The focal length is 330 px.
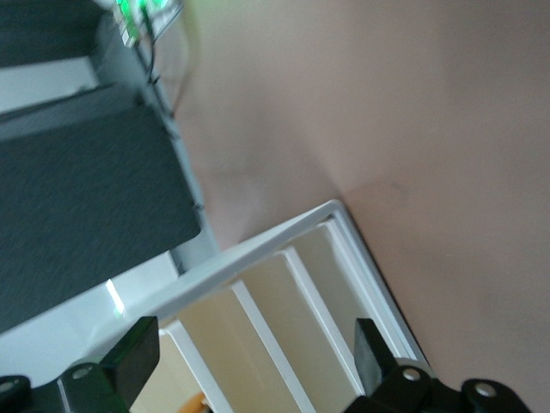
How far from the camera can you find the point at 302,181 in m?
0.434

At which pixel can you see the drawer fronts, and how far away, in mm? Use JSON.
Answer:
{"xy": [266, 314], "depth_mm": 325}

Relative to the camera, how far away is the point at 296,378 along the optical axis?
12.74 inches

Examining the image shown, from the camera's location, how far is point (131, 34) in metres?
0.581

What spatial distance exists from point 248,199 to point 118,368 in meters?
0.458

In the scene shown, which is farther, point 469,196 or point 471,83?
point 469,196

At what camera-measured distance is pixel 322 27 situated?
31.3 cm

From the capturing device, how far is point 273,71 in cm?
39.1

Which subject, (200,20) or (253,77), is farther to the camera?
(200,20)

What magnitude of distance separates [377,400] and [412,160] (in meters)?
0.249

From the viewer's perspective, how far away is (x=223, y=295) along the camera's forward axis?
0.302 m

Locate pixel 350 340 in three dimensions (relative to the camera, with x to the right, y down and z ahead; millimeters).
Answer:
(79, 143, 364)

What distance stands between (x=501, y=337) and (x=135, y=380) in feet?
1.026

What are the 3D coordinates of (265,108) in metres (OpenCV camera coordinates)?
(-0.015, -0.131, 0.430)

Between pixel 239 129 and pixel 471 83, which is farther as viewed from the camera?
pixel 239 129

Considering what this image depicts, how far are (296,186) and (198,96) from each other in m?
0.252

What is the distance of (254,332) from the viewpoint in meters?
0.310

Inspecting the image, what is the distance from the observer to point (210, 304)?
0.958 feet
